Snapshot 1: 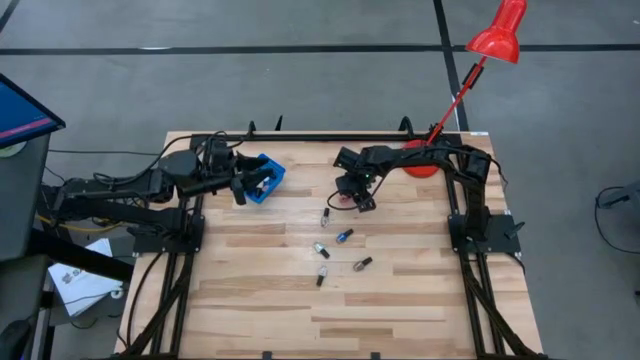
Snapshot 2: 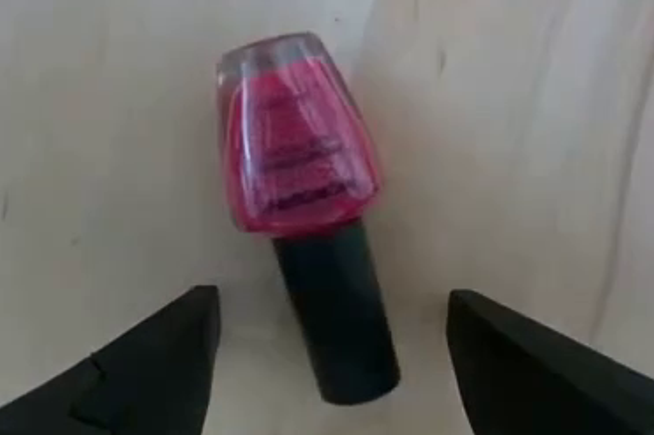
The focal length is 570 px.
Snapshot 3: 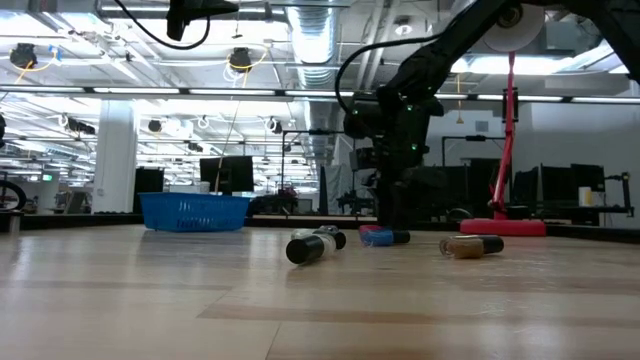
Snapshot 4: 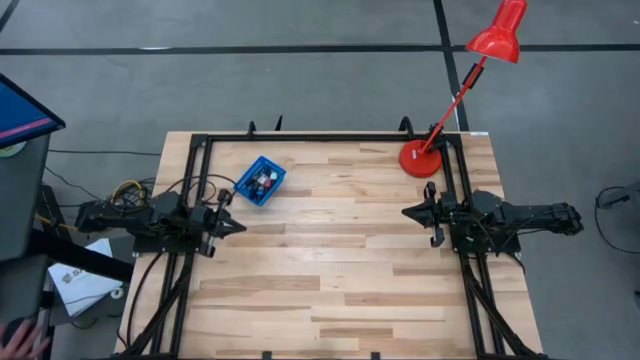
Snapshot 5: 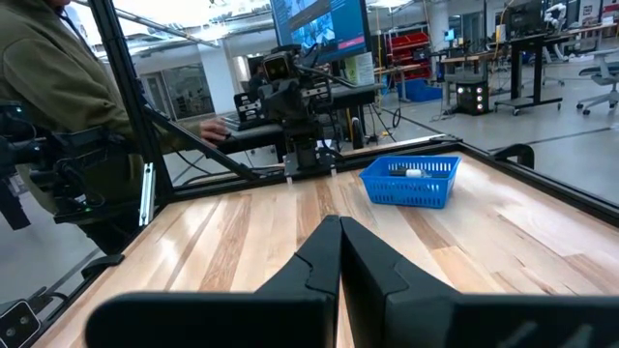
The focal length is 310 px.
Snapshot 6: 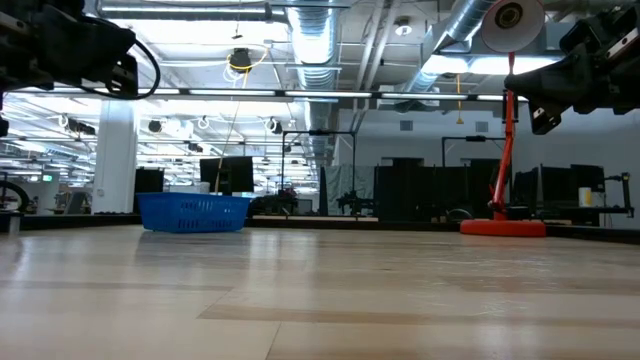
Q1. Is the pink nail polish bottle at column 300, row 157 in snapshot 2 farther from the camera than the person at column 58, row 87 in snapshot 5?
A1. No

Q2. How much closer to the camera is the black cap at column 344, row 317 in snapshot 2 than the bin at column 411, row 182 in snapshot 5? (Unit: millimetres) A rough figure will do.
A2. 406

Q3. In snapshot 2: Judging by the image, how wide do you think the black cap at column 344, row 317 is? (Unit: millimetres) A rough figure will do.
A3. 15

